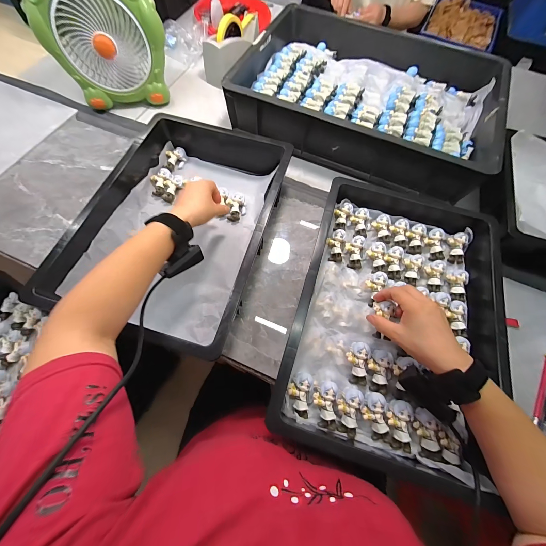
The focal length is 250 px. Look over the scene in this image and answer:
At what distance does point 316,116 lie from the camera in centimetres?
50.8

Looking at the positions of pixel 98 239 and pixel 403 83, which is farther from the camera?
pixel 403 83

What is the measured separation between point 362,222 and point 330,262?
0.341 ft

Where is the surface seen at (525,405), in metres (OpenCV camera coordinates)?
(0.385, 0.202, 0.375)

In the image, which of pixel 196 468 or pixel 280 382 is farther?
pixel 280 382

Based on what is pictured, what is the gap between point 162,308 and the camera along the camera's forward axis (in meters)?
0.430

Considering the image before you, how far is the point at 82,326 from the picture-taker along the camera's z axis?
0.256 metres

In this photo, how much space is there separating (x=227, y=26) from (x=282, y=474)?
35.88 inches

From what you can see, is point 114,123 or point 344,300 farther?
point 114,123

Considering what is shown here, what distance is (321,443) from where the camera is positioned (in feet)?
0.984

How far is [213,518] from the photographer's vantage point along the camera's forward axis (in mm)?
199

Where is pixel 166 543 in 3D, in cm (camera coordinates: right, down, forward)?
(-7.5, 19.1, 17.4)

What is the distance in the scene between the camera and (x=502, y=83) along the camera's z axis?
1.769 ft

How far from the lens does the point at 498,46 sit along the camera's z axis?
4.016ft

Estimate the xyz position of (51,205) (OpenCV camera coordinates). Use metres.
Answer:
(-0.469, -0.143, 0.523)

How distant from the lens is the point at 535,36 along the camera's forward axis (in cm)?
108.0

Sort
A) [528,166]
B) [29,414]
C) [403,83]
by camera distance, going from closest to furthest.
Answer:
[29,414] → [528,166] → [403,83]

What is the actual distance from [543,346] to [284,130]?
2.092 feet

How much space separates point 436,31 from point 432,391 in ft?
6.202

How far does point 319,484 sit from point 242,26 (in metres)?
0.990

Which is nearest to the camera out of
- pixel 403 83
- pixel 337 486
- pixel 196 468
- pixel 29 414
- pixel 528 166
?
pixel 29 414

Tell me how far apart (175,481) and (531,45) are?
1941mm

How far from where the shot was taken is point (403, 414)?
0.341 metres
